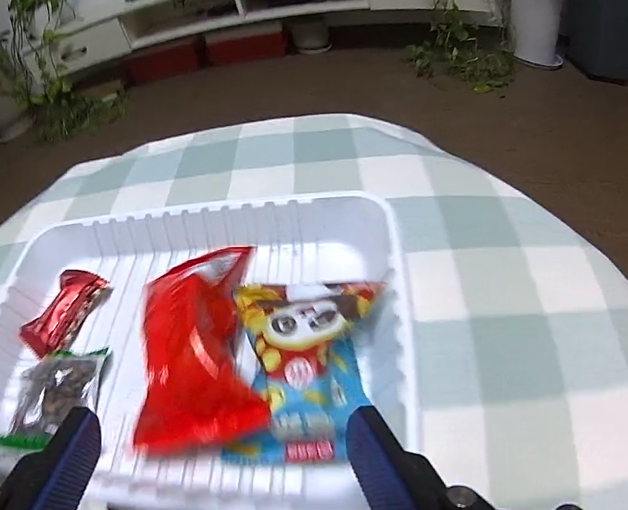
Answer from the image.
Of the point at (158, 291) and the point at (496, 203), which lies nearer to the camera? -> The point at (158, 291).
What's the z-distance of the point at (465, 353) from the camera? -> 8.3in.
From the camera, how far is the point at (253, 244)? -> 11.0in.
Which of these is closer to the viewer: the point at (243, 443) or the point at (250, 0)? -> The point at (243, 443).
Is the point at (482, 214) more distant from the camera than 6in? (Y/N) -> Y.
What is the distance between the point at (243, 443) and the point at (253, 244), measured point to point? -> 5.6in.
